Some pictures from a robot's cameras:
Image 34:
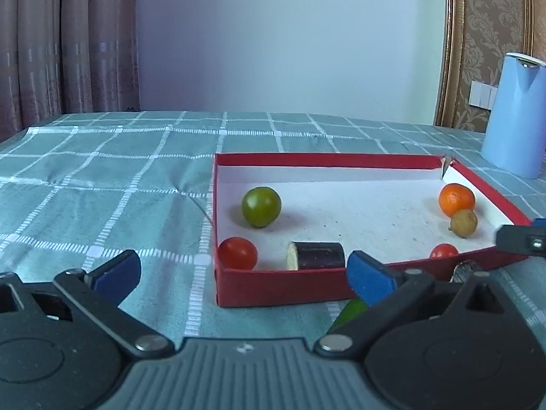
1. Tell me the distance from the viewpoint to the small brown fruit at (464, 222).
around 25 cm
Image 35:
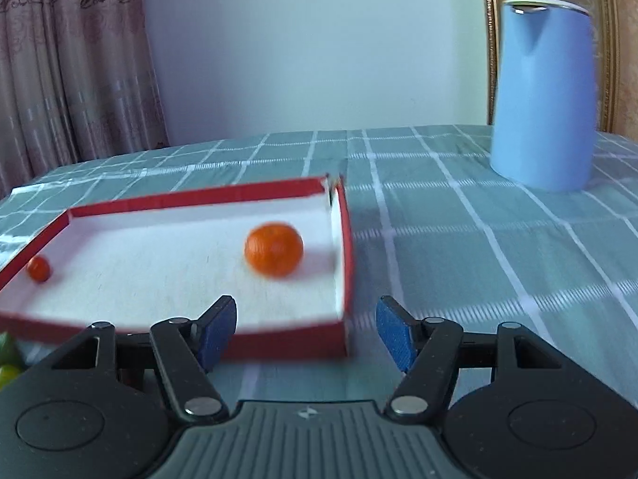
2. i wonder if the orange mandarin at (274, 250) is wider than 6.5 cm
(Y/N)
N
